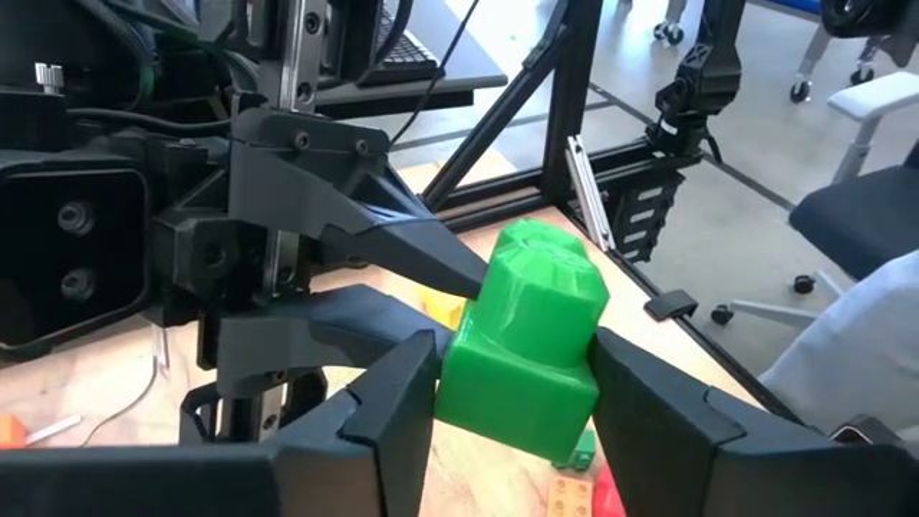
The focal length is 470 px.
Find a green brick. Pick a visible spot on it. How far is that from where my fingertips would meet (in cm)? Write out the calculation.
Where the fingertips would meet: pixel (506, 344), depth ≈ 11.0 cm
Green brick: pixel (520, 345), depth ≈ 9.4 cm
Ahead = object depth - fingertip depth = 9.4 - 11.0 = -1.6 cm
Right of the fingertips ≈ 0.1 cm
Down from the fingertips ≈ -0.2 cm
Distance = sqrt(ahead^2 + right^2 + down^2) = sqrt((-1.6)^2 + 0.1^2 + (-0.2)^2) = 1.6 cm
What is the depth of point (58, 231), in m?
0.115
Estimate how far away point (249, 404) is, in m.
0.164
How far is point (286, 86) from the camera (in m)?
0.143
